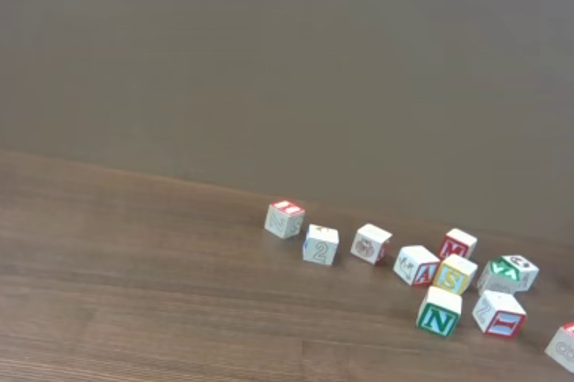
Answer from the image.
Prompt: Say the depth of the pale cube at pixel (418, 262). Use mm.
Response: 493 millimeters.

Prompt: Exceeds 20 millimeters in width: the pale cube at pixel (418, 262)?
Response: Yep.

